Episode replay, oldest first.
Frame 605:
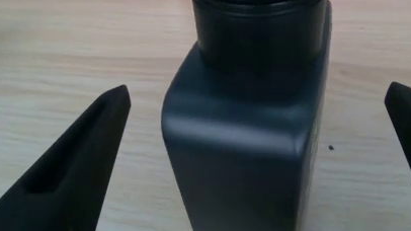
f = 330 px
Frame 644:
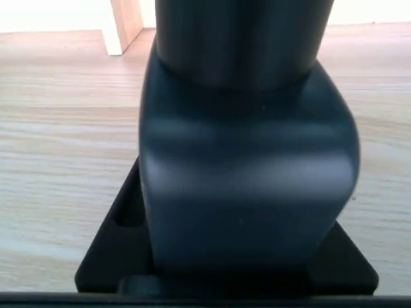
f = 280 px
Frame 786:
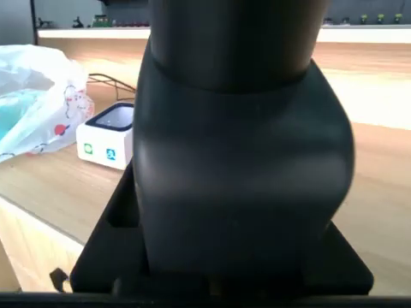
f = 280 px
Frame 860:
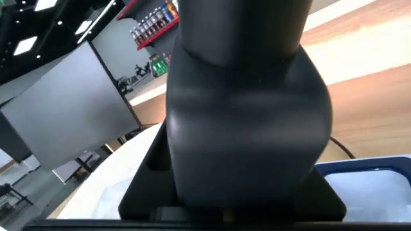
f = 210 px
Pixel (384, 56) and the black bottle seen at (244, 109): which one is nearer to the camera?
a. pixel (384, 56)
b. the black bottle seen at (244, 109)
b. the black bottle seen at (244, 109)

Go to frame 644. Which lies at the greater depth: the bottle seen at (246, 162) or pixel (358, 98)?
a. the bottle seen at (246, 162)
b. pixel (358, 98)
b. pixel (358, 98)

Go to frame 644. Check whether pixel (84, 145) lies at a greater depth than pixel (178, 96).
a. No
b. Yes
b. Yes

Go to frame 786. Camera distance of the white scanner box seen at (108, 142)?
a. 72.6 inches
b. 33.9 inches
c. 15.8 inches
c. 15.8 inches

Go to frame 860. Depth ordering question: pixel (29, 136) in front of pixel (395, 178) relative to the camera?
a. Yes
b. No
b. No

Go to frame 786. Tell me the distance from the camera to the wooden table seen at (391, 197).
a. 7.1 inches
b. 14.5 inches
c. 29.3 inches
b. 14.5 inches

